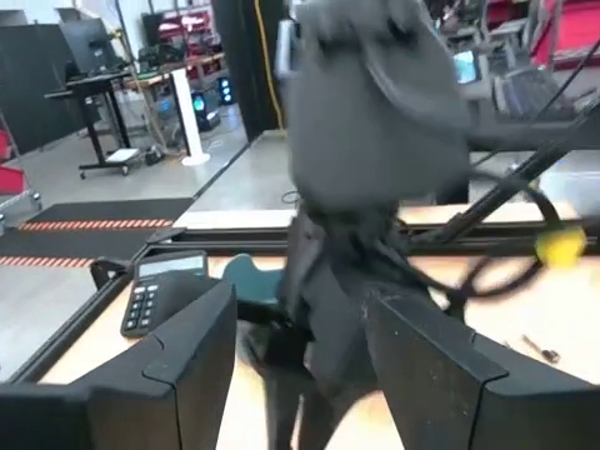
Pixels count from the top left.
The camera sees the spot at pixel (14, 78) at a depth of 4.37 m.
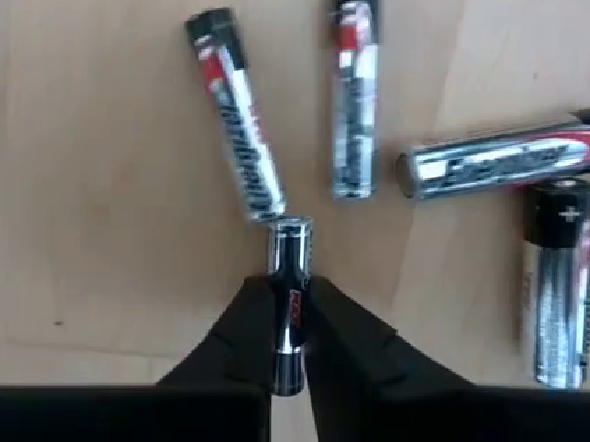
The camera sees the spot at pixel (198, 75) at a depth of 0.08 m.
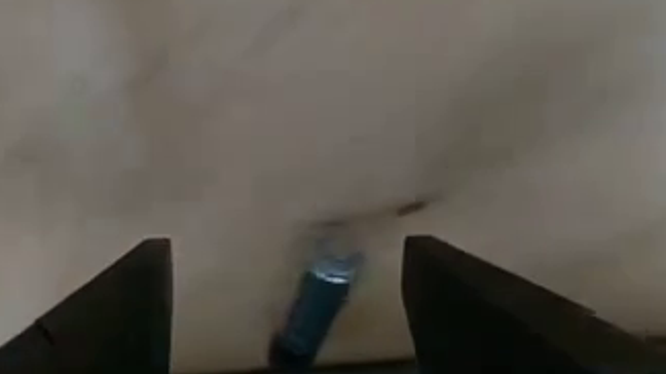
The camera sees the spot at pixel (235, 130) at a depth of 0.10 m.
